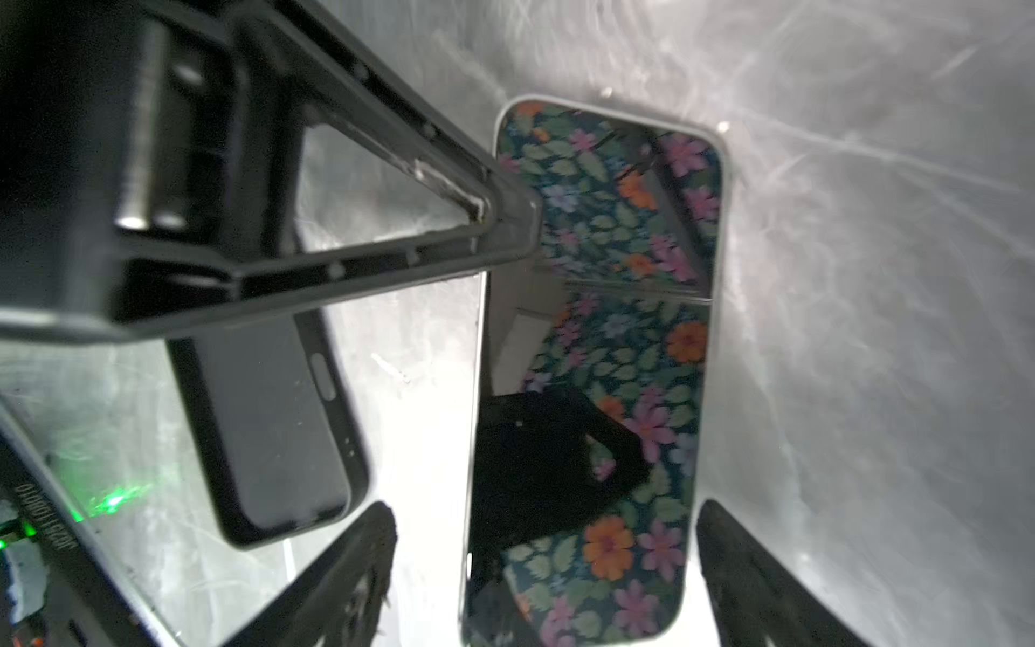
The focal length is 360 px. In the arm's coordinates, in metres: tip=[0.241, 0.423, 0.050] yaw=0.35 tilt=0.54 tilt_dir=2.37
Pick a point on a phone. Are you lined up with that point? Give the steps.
Phone: pixel (616, 346)
Where the gripper would land: (559, 471)
Error right in the picture ≈ 0.019 m
Error up in the picture ≈ 0.040 m
Picture right, in the arm's axes = (cos(yaw), sin(yaw)) = (cos(0.35), sin(0.35)) = (0.939, 0.343)
Picture up, in the arm's axes = (-sin(yaw), cos(yaw)) = (-0.343, 0.939)
Move = error right × picture right + error up × picture up = 0.019 × (0.939, 0.343) + 0.040 × (-0.343, 0.939) = (0.004, 0.044) m
Goal = tip + move = (0.241, 0.423) + (0.004, 0.044) = (0.245, 0.467) m
Distance to move = √(0.004² + 0.044²) = 0.044 m
Lined up (within 0.02 m)? 0.044 ≥ 0.02, so no
